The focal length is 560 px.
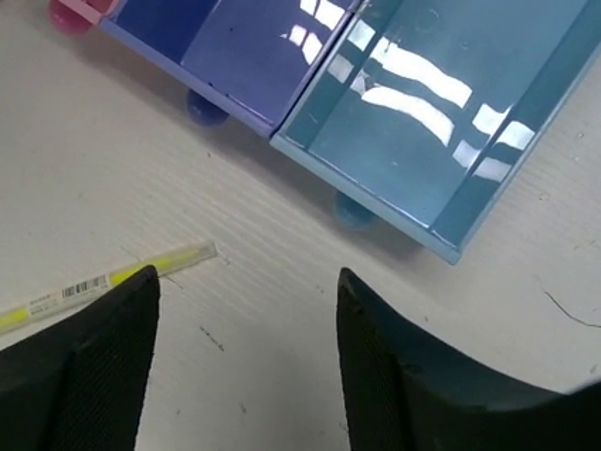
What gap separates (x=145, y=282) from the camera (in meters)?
0.133

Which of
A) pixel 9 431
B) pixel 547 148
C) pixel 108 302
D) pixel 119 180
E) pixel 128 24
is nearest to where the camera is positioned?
pixel 9 431

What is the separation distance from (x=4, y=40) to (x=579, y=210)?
289 mm

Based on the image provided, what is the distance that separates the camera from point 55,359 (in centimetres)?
8.4

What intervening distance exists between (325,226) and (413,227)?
0.268 ft

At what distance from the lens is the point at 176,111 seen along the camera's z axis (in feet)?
0.873

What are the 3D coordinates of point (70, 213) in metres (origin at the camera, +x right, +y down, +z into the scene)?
(-0.117, -0.006, 0.274)

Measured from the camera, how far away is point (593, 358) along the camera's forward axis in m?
0.253

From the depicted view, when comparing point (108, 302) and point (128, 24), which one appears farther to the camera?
point (128, 24)

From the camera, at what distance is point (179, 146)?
0.267 metres

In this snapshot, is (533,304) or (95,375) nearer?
(95,375)

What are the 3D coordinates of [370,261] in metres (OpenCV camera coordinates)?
(0.032, 0.017, 0.261)

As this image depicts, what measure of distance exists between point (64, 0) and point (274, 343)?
172 mm

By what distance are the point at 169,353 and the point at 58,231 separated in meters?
0.084

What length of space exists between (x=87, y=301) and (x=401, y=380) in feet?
0.761

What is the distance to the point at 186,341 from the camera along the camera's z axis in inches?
10.68

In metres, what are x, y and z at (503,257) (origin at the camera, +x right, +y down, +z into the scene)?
(0.091, 0.014, 0.254)

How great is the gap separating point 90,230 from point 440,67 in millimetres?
185

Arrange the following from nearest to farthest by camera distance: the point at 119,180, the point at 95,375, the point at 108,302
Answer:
1. the point at 95,375
2. the point at 108,302
3. the point at 119,180

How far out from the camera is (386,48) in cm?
25.1

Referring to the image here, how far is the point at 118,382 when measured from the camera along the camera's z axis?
0.108 m

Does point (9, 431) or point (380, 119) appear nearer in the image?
point (9, 431)

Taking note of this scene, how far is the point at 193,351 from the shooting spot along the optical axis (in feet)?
0.890
